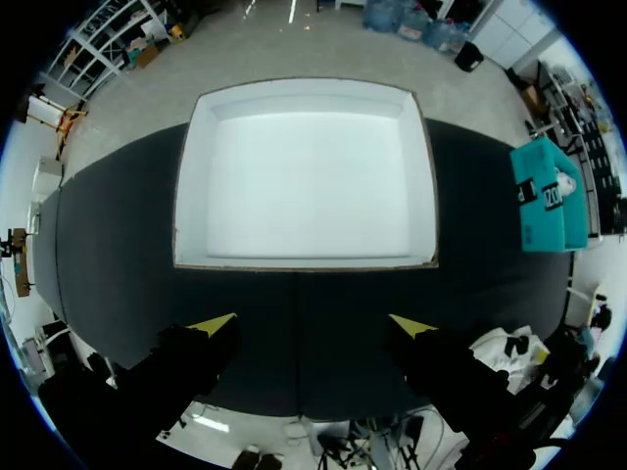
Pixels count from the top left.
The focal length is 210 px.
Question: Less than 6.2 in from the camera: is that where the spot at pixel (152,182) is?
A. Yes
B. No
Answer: B

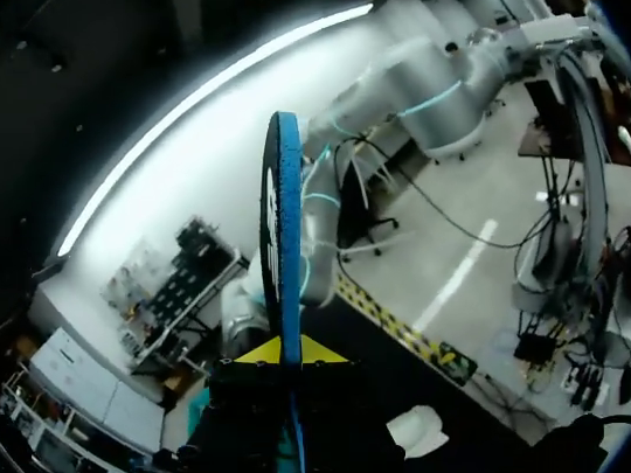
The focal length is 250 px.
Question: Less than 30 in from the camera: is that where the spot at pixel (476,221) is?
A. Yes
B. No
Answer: B

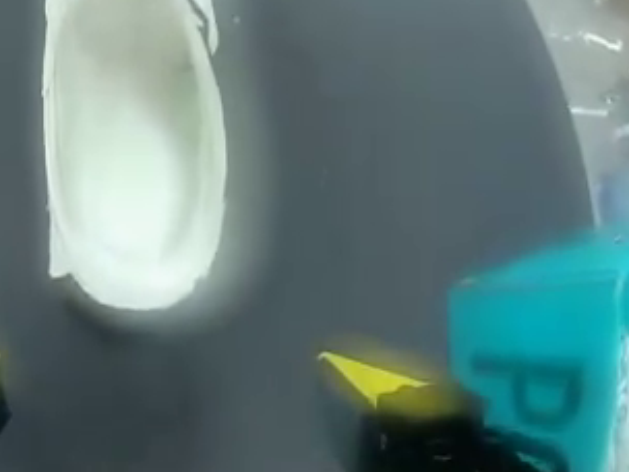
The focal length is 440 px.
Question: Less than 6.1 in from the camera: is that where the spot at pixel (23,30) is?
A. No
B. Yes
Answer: A

